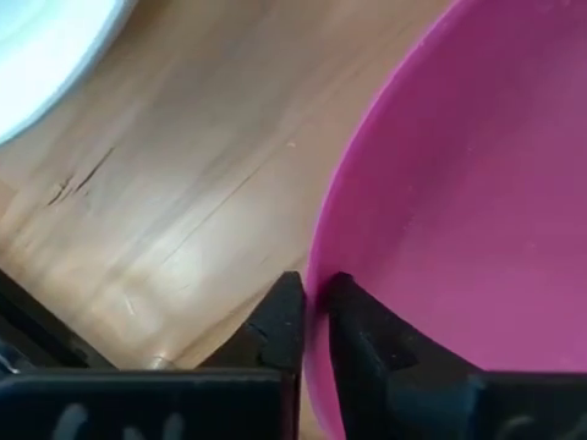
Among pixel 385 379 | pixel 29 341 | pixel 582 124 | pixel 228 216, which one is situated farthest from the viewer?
pixel 29 341

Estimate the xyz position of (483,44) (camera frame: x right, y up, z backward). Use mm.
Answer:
(43, 40, -90)

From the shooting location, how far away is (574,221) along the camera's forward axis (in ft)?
0.349

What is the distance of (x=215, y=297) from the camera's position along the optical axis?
0.134m

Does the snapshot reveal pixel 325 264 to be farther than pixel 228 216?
No

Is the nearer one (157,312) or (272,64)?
(272,64)

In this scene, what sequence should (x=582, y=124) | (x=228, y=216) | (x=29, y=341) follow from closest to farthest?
1. (x=582, y=124)
2. (x=228, y=216)
3. (x=29, y=341)

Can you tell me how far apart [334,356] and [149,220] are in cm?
7.4

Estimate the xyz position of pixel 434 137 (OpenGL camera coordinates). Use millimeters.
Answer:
(35, 21, -101)

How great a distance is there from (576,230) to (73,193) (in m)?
0.149

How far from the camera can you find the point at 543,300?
0.117m

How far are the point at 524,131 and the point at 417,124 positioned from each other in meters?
0.027

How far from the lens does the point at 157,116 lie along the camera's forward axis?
0.112 metres

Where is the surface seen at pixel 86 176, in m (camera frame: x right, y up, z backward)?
(-0.065, 0.014, -0.123)

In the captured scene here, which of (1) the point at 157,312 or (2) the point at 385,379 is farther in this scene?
(1) the point at 157,312

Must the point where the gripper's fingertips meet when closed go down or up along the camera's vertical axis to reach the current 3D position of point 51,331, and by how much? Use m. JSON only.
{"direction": "down", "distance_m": 0.023}

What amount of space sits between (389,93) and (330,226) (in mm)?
34

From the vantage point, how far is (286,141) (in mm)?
109

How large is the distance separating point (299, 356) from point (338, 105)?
6.6 cm

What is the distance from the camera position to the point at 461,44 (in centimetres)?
9.0

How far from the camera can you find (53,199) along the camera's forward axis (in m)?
0.128

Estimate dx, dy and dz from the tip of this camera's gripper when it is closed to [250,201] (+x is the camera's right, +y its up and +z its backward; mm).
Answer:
(-20, 26, -9)

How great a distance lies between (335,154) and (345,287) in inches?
1.47

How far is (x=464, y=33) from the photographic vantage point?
89mm

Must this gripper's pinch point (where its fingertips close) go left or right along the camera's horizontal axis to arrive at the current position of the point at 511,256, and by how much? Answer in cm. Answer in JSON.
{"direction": "right", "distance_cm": 5.4}

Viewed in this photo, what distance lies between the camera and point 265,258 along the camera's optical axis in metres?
0.125

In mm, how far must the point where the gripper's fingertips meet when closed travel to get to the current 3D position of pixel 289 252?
19
